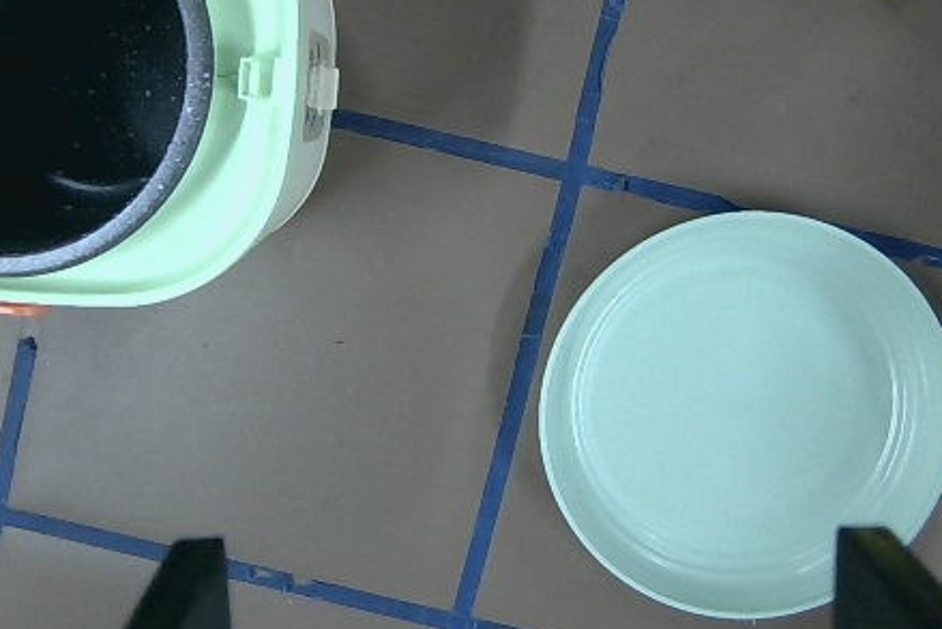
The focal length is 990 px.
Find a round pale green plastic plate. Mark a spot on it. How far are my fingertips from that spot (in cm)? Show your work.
Where the fingertips would meet: pixel (526, 559), depth ~ 16.0 cm
Round pale green plastic plate: pixel (749, 387), depth ~ 49.2 cm
Forward = object depth - fingertip depth = 49.2 - 16.0 = 33.2 cm
Right of the fingertips ~ 13.3 cm
Down from the fingertips ~ 4.0 cm
Distance = sqrt(forward**2 + right**2 + down**2) = sqrt(33.2**2 + 13.3**2 + 4.0**2) = 36.0 cm
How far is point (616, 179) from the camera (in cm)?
49.2
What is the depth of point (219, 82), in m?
0.332
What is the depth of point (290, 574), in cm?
51.2
